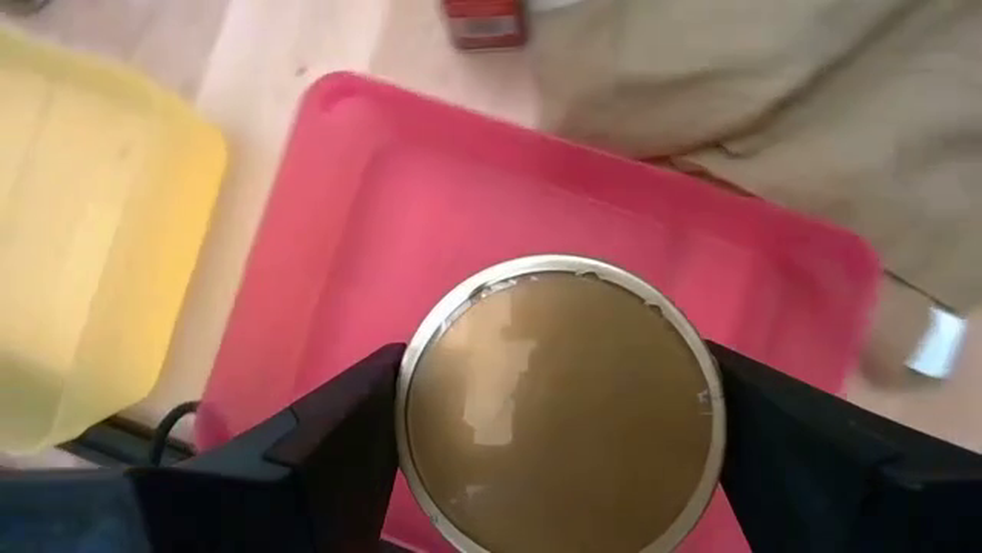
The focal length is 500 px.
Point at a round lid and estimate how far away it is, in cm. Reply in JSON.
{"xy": [560, 424], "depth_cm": 8.5}
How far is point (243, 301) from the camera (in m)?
0.220
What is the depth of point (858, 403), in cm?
26.1
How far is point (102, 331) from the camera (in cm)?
23.7
